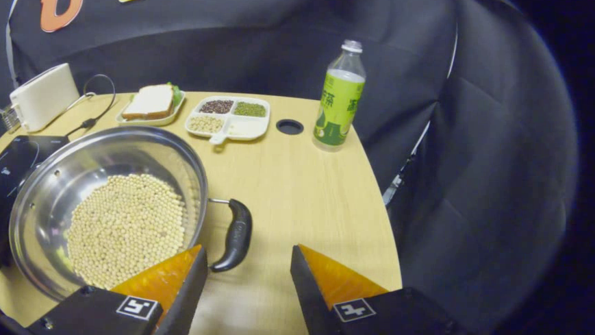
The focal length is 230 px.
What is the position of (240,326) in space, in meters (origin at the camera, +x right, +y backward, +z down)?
(-0.045, -0.163, 0.184)

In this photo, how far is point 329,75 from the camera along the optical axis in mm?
321

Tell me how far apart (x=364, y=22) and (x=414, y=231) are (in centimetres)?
87.1

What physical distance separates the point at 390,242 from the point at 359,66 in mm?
293

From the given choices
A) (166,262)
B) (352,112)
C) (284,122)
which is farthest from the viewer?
(284,122)

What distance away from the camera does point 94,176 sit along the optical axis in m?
0.23

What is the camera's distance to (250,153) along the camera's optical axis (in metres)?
0.37

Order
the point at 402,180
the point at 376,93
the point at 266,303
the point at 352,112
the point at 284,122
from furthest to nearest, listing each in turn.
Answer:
1. the point at 402,180
2. the point at 376,93
3. the point at 284,122
4. the point at 352,112
5. the point at 266,303

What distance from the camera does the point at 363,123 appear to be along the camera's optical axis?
2.520 ft

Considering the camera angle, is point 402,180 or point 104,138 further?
point 402,180

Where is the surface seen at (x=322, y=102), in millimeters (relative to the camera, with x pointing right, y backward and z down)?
(46, -360, -124)

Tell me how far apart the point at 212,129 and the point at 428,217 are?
0.82m

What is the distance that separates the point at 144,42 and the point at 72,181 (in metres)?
0.55

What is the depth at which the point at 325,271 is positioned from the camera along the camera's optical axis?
11.2 centimetres

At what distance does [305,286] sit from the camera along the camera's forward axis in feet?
0.36

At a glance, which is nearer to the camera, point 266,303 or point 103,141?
point 266,303

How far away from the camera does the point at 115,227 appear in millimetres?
205

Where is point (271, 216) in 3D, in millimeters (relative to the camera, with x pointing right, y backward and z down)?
(-32, -281, 72)

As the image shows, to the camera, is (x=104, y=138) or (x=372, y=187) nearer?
(x=104, y=138)

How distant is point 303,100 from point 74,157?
542 mm

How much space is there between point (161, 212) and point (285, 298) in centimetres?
20.0

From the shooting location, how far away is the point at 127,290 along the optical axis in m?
0.07

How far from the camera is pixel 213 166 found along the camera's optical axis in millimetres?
335
